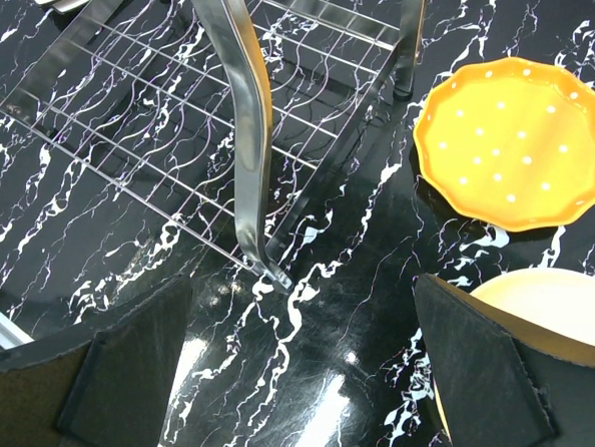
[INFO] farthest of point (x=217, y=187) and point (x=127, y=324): Point (x=217, y=187)
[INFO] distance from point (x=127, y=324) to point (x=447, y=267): 13.6 inches
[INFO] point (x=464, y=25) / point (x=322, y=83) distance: 7.4 inches
